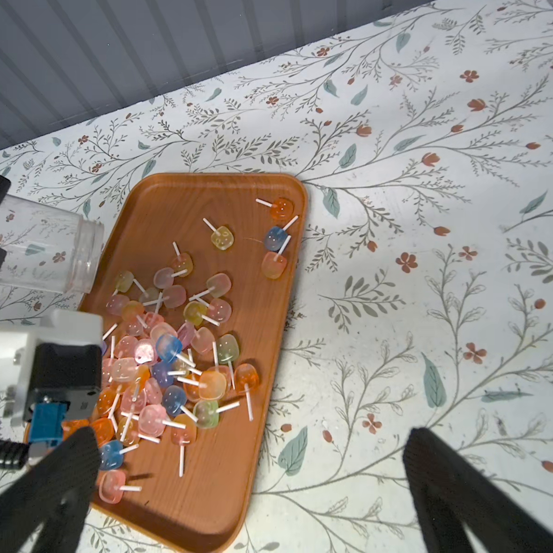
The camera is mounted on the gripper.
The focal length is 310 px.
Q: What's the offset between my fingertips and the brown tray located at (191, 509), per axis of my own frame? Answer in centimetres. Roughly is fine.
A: The TCP reaches the brown tray after a tool-frame translation of 5 cm left, 17 cm down and 7 cm forward.
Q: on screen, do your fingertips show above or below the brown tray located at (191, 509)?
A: In the frame, the fingertips are above the brown tray located at (191, 509).
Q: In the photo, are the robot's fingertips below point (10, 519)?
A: No.
